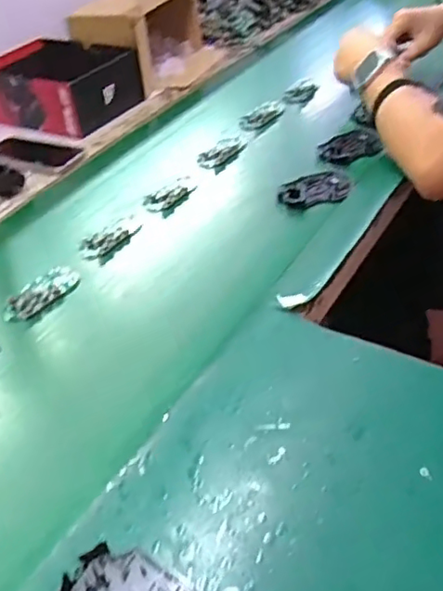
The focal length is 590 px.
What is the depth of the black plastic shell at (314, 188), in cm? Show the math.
Endpoints: (277, 198), (351, 183)
True size ≈ 10.4 cm
Apparent size = √((351 - 277)² + (198 - 183)²) = 76 px
Distance from the camera = focal length × true size / apparent size = 590 × 10.4 / 76 = 80.7 cm
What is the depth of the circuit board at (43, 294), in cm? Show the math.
Endpoints: (6, 319), (75, 271)
True size ≈ 9.8 cm
Apparent size = √((75 - 6)² + (319 - 271)²) = 84 px
Distance from the camera = focal length × true size / apparent size = 590 × 9.8 / 84 = 68.8 cm
